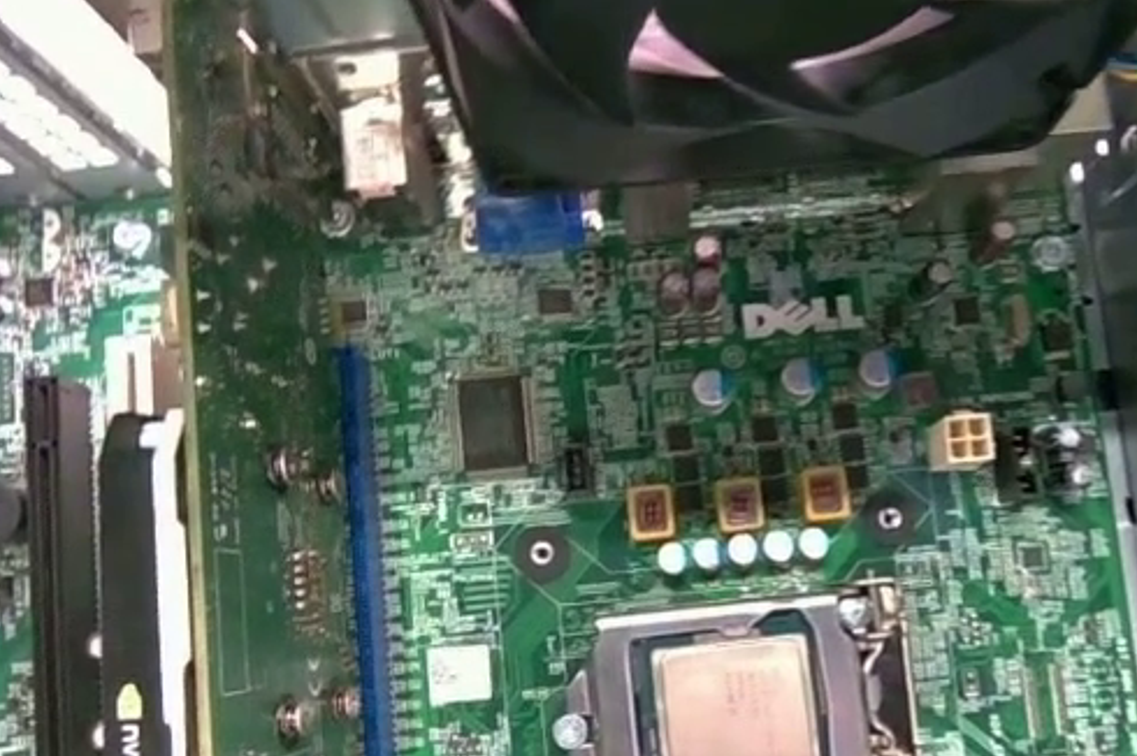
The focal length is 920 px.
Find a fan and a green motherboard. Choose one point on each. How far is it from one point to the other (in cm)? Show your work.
Fan: at (602, 66), depth ≈ 13.2 cm
Green motherboard: at (620, 430), depth ≈ 20.1 cm
Difference across the image ≈ 4.6 cm
Depth difference = 20.1 − 13.2 = 6.9 cm
Straight-line distance = √(difference across the image² + depth difference²) = √(4.6² + 6.9²) = 8.3 cm
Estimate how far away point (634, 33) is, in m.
0.13
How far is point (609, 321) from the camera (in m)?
0.20
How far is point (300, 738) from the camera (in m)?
0.15
